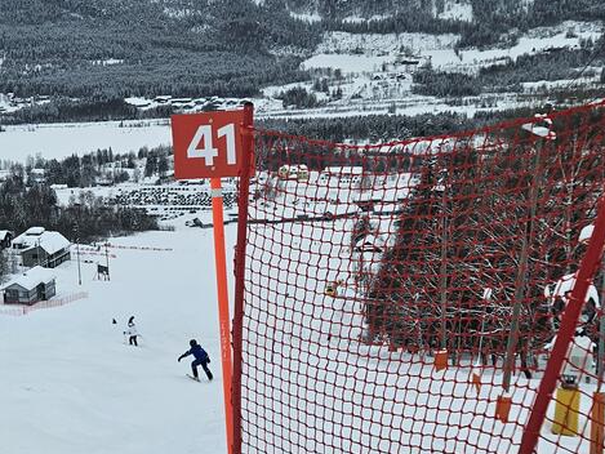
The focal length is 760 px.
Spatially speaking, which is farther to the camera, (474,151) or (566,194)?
(566,194)

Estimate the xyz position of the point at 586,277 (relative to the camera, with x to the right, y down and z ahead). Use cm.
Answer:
(120, 23, 366)

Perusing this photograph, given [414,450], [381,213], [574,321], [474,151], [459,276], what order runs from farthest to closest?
[459,276]
[414,450]
[381,213]
[474,151]
[574,321]

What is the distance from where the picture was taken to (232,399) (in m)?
5.70

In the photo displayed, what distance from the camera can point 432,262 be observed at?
7.99m

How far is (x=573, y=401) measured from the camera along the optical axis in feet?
26.4

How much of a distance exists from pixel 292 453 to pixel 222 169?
13.6ft

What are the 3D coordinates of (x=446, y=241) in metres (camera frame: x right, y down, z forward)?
(1.21, 0.14, 7.07)

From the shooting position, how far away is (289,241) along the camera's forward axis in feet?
22.5

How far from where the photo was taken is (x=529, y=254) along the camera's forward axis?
9.47m

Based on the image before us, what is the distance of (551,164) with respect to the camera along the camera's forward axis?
6.88m

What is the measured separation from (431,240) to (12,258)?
64694mm

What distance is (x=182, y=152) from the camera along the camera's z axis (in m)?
5.67

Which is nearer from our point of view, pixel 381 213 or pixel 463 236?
pixel 381 213

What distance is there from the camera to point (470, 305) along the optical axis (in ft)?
41.1

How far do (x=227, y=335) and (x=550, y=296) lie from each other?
91.9 inches

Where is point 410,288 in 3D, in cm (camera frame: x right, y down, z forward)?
(109, 66, 846)

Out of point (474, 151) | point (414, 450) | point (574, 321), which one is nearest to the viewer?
point (574, 321)

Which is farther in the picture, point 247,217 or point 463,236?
point 463,236

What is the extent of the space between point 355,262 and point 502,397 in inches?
112

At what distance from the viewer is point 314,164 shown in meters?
6.24

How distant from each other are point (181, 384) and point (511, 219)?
9498 millimetres

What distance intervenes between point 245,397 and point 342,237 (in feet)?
9.79
